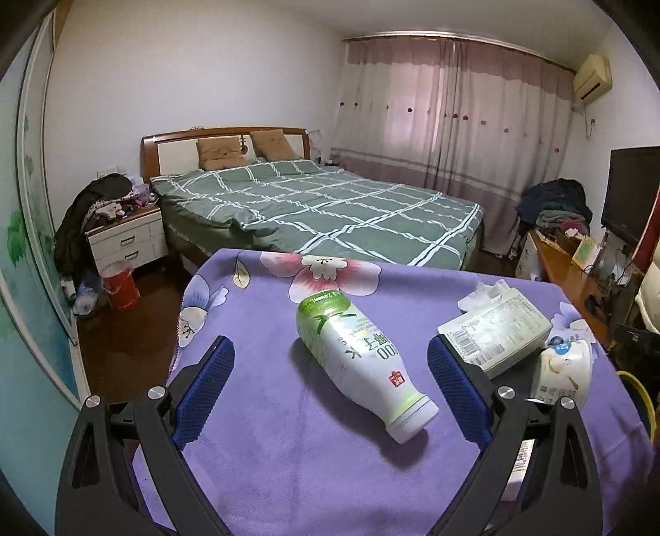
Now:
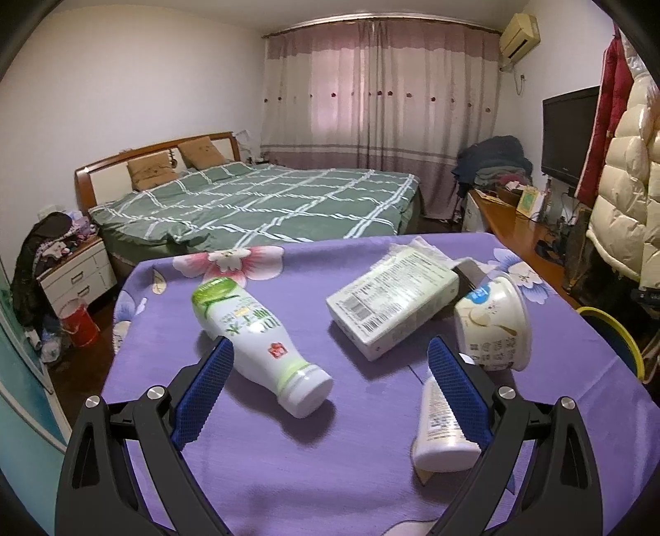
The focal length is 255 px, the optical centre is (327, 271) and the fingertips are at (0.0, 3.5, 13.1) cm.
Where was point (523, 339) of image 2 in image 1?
[582, 394]
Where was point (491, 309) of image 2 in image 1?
[566, 361]
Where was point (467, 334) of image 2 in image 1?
[542, 376]
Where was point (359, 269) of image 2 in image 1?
[445, 300]
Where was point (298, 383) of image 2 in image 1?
[415, 414]
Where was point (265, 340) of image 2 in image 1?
[386, 367]
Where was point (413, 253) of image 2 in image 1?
[516, 296]
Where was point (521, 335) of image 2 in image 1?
[582, 391]
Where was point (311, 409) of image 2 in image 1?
[410, 437]
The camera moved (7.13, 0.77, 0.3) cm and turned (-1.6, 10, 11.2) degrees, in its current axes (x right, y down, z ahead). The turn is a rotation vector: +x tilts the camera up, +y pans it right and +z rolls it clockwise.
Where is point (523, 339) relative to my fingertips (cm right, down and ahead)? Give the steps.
Same point in image 1: (582, 394)
Lens distortion: too large to triangulate
Estimated depth ≈ 14.2 cm
Right of the camera ≈ 14.5 cm
Down from the camera ≈ 5.0 cm
Offset = (right, down, depth) - fingertips = (14.5, 5.0, 14.2) - (0.0, 3.5, 13.1) = (14.5, 1.5, 1.1) cm
Between the fingers? no
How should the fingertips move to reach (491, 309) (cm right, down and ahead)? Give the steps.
Same point in image 1: (566, 361)
Lens distortion: too large to triangulate
Estimated depth ≈ 16.5 cm
Right of the camera ≈ 12.6 cm
Down from the camera ≈ 2.9 cm
Offset = (right, down, depth) - fingertips = (12.6, 2.9, 16.5) - (0.0, 3.5, 13.1) = (12.6, -0.6, 3.4) cm
Between the fingers? no
